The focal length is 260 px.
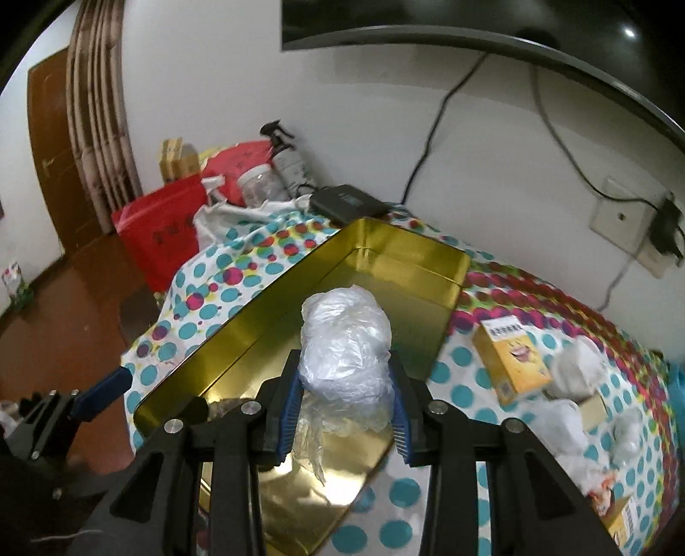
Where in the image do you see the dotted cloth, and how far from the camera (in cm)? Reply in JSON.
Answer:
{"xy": [463, 393], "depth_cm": 21.1}

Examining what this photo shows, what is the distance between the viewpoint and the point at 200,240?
394 millimetres

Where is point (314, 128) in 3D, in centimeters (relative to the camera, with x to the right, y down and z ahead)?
(-5.5, -32.7, 45.7)

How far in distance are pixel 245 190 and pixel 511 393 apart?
49.3 cm

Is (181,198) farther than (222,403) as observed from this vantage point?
Yes

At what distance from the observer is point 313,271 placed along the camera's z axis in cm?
28.9

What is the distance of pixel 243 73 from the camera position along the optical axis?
1.498 feet

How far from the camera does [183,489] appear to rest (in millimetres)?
44

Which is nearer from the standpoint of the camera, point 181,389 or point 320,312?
point 320,312

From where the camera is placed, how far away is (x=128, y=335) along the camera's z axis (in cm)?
42.3

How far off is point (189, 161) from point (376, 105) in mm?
355

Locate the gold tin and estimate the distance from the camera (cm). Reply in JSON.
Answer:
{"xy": [240, 329], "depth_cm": 21.7}

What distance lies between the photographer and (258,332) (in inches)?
9.56

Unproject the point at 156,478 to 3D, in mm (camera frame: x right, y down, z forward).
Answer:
(-50, 51, 44)

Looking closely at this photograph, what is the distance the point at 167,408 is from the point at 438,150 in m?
0.463

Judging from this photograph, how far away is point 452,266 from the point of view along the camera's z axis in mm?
300

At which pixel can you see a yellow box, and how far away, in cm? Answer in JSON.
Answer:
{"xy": [509, 359], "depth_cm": 20.1}

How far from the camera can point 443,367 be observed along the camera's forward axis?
0.233 metres

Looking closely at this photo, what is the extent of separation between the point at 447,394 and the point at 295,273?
186 millimetres

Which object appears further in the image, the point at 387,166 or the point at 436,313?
the point at 387,166
